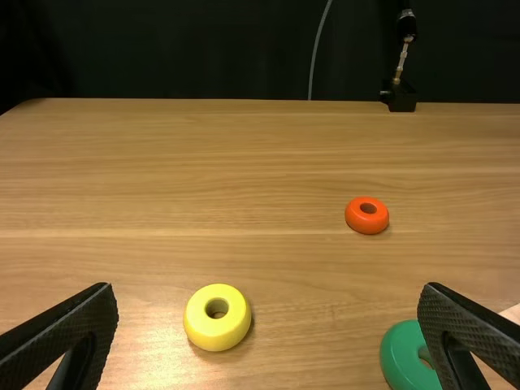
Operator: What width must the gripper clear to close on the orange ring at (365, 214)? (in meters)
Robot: It's about 0.042 meters across.
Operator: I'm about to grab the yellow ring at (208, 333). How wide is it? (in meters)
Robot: Close to 0.046 meters.
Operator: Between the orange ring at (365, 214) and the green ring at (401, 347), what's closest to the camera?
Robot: The nearer one is the green ring.
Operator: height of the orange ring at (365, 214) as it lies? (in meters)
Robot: It stands 0.020 meters high.
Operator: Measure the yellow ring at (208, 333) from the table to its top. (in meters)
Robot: It stands 0.021 meters high.
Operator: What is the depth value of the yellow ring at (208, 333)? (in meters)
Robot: I'd estimate 0.212 meters.
